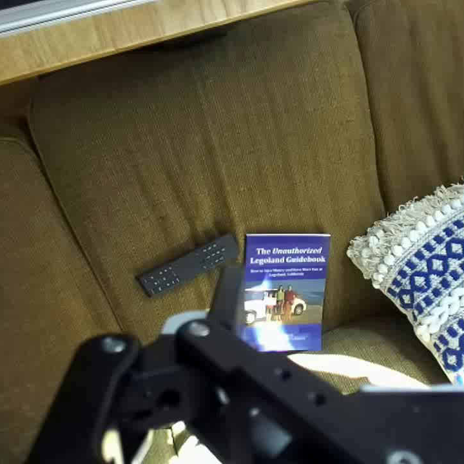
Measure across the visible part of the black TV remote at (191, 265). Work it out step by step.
Actual size: about 17.6 cm
Opposite edges: (143, 288), (236, 244)
Apparent size = sqrt((236 - 143)^2 + (288 - 244)^2) = 103 px
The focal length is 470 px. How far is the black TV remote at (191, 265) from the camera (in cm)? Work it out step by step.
Depth = focal length * actual size / apparent size = 470 * 17.6 / 103 = 80.3 cm
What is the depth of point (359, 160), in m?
0.85
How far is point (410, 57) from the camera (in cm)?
81.5
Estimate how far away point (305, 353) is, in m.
0.89
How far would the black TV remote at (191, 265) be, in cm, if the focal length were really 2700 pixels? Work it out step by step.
Depth = focal length * actual size / apparent size = 2700 * 17.6 / 103 = 461.4 cm
